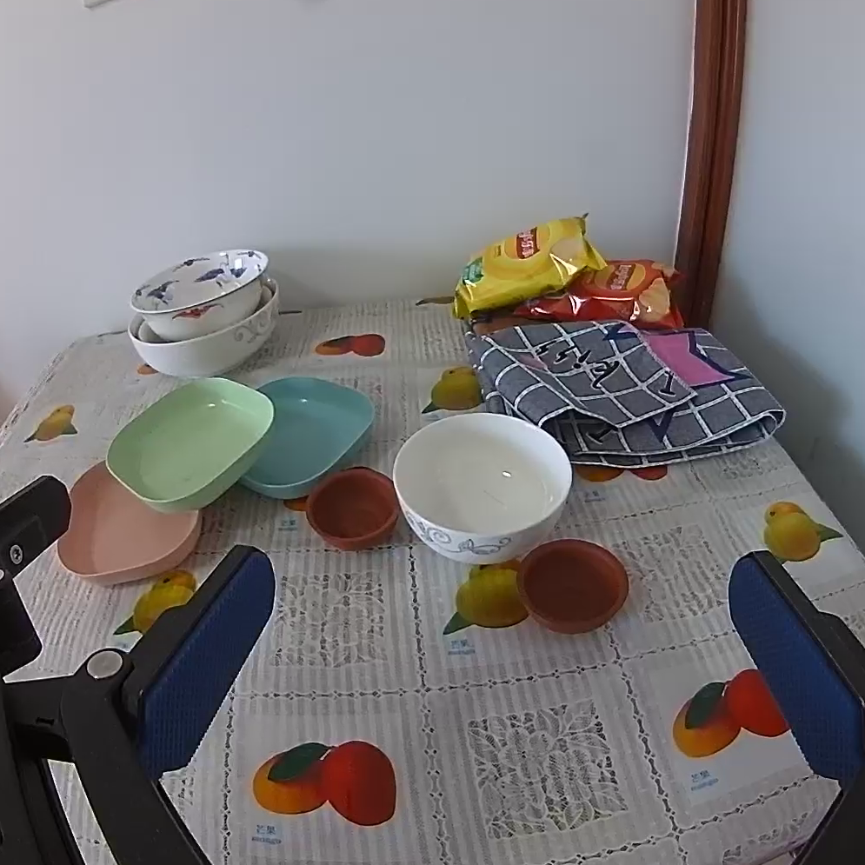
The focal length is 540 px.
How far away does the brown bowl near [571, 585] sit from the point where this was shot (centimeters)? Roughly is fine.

That's 33 centimeters.

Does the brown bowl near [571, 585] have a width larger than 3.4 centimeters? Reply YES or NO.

YES

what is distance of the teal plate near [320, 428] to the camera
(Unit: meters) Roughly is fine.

0.47 meters from the camera.

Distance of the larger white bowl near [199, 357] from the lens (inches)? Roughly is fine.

It's roughly 20 inches from the lens.

